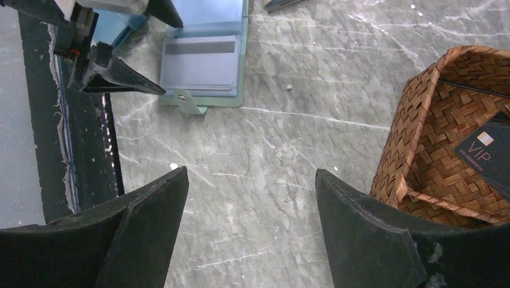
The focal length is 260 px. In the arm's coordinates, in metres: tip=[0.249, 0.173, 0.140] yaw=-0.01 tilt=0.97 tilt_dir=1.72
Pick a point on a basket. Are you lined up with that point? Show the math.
Basket: pixel (426, 183)
Where the gripper would land if lowered vertically: (282, 170)
Error right in the image ~ 0.137 m
Error up in the image ~ -0.012 m
Image right, in the arm's axes = (cos(yaw), sin(yaw)) = (cos(-0.01), sin(-0.01)) = (1.000, -0.010)
Image up, in the arm's axes = (-sin(yaw), cos(yaw)) = (0.010, 1.000)
Move = error right * image right + error up * image up = 0.137 * (1.000, -0.010) + (-0.012) * (0.010, 1.000) = (0.137, -0.013) m
Target = tip + move = (0.249, 0.173) + (0.137, -0.013) = (0.386, 0.160) m
Distance to move = sqrt(0.137**2 + (-0.013)**2) = 0.138 m
Lined up (within 0.02 m)? 0.138 >= 0.02, so no
